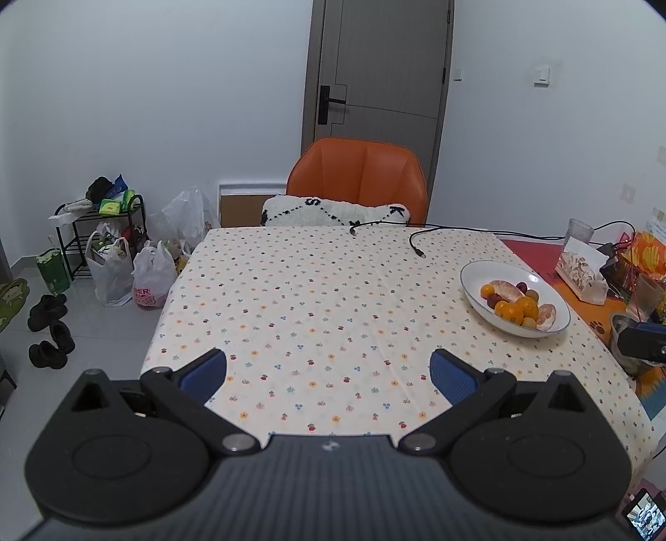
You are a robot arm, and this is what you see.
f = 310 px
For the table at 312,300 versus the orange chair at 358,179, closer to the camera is the table.
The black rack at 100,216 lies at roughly 144 centimeters from the camera.
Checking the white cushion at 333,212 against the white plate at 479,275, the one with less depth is the white plate.
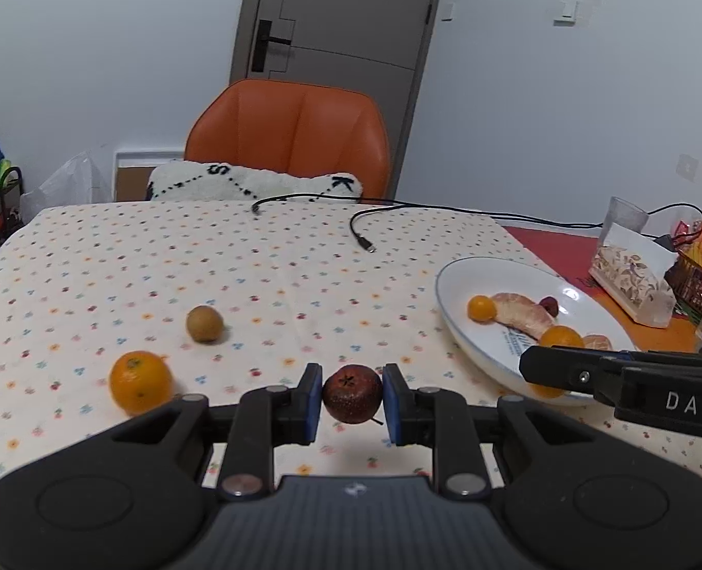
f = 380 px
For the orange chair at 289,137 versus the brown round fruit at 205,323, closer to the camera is the brown round fruit.
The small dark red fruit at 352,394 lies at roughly 14 centimeters from the camera.
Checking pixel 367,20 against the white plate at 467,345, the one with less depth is the white plate at 467,345.
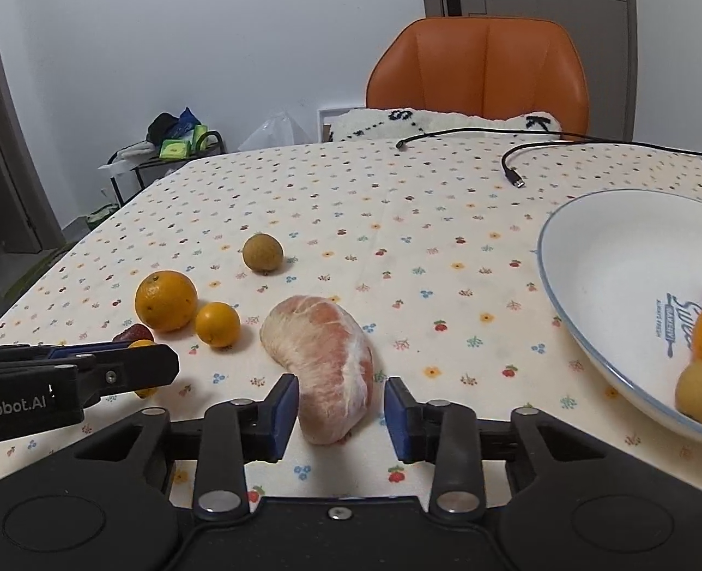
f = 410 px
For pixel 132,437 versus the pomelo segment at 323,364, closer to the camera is pixel 132,437.
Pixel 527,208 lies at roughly 30 centimeters from the camera.
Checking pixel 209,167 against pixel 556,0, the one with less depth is pixel 209,167.
